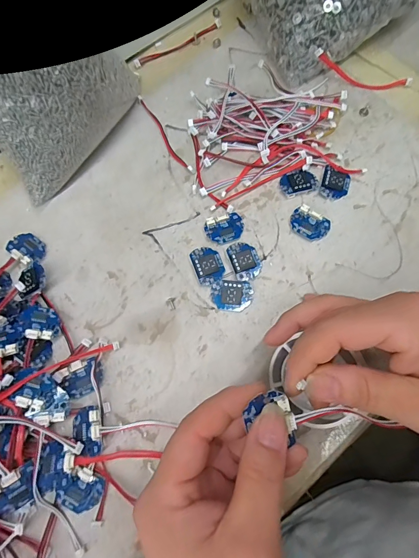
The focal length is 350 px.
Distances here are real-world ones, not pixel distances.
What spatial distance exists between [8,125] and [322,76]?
0.847 ft

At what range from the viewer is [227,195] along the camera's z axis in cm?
27.6

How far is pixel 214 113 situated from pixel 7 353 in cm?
23.7

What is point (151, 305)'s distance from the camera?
0.253 m

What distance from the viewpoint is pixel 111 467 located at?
221 mm

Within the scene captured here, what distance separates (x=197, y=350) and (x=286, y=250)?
0.098m

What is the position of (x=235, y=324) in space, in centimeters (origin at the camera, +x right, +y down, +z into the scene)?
(1.8, 3.2, 24.5)

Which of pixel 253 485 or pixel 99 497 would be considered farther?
pixel 99 497

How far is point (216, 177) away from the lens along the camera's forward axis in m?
0.283

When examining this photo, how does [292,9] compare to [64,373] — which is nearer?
[64,373]

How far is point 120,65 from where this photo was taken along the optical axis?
0.268m

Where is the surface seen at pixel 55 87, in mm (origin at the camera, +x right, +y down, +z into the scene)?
(-100, -124, 227)

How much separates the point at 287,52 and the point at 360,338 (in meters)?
0.265

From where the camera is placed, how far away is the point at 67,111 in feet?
0.788

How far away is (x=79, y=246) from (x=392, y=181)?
24.8 centimetres

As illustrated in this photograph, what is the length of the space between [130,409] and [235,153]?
0.211m

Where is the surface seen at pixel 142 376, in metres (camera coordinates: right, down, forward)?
(-0.045, 0.066, 0.238)

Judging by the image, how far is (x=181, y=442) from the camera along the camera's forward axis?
0.501 feet

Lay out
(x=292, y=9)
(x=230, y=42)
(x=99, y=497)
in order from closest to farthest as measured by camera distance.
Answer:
(x=99, y=497) < (x=292, y=9) < (x=230, y=42)

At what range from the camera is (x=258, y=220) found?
0.269 m

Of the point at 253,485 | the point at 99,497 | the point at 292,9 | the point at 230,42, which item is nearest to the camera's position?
the point at 253,485

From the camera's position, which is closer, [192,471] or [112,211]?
[192,471]

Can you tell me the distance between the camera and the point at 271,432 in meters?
0.153
